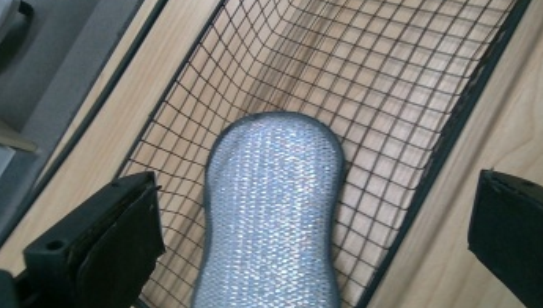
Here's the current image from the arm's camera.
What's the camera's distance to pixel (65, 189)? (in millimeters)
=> 317 millimeters.
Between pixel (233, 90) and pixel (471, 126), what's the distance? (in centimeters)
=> 17.2 centimeters.
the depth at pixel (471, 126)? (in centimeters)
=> 20.6 centimeters.
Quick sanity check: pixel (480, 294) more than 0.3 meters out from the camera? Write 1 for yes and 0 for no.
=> 0
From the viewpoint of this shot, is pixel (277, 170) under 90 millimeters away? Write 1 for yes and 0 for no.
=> 0
